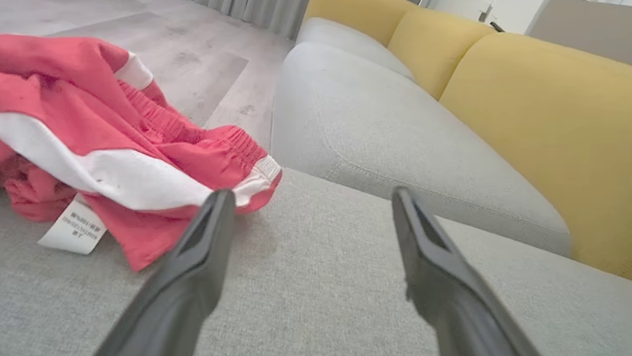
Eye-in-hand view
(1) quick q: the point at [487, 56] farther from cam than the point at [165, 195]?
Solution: yes
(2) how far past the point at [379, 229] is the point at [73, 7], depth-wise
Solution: The point at [73, 7] is farther by 1.538 metres.
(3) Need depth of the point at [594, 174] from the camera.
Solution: Somewhere near 0.818 metres.
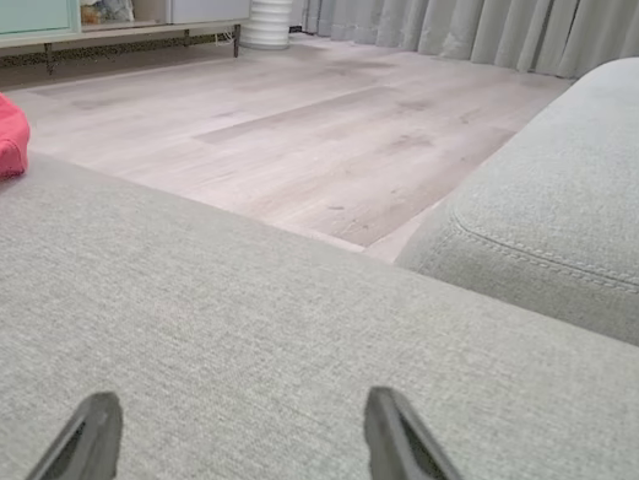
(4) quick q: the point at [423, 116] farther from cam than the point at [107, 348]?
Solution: yes
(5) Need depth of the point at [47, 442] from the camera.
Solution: Somewhere near 0.130 metres.
